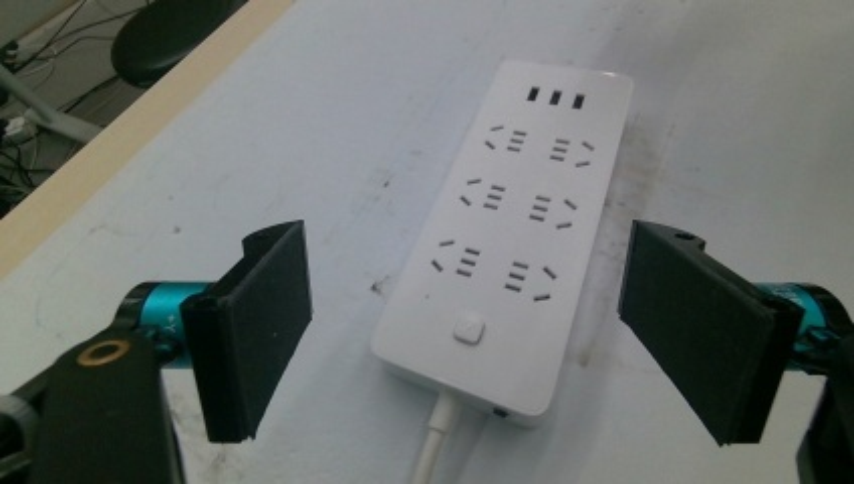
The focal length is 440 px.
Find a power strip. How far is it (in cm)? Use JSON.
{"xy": [476, 323], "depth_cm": 20.2}
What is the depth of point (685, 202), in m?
0.25
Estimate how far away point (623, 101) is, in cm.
26.1
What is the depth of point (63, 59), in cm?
172.4
